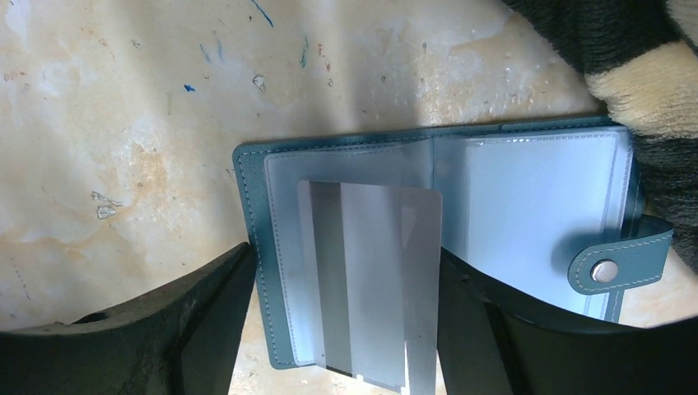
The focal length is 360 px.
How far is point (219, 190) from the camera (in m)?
0.143
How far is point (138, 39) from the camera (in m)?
0.123
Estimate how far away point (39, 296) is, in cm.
15.8
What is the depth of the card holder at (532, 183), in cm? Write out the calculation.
Real size: about 16.0 cm
Opposite edges: (257, 275), (669, 239)
Size in the image = sqrt((669 - 257)^2 + (275 - 239)^2) = 414 px
Distance = focal length * real size / size in the image = 360 * 16.0 / 414 = 13.9 cm
